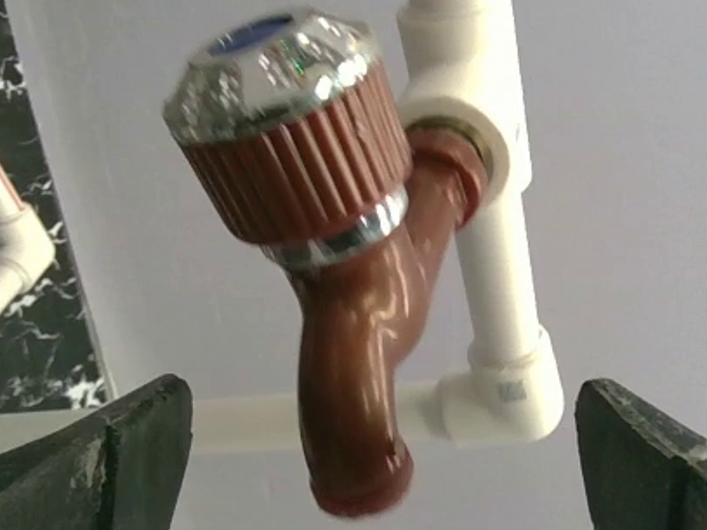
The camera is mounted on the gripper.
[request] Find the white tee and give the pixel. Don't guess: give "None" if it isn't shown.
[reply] (x=468, y=134)
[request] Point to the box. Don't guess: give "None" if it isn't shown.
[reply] None
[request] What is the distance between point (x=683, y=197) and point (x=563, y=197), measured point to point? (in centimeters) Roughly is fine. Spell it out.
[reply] nine centimetres
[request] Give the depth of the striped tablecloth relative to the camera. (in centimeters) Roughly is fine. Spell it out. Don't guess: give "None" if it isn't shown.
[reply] None
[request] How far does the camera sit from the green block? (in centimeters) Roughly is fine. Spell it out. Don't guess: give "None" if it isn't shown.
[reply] None
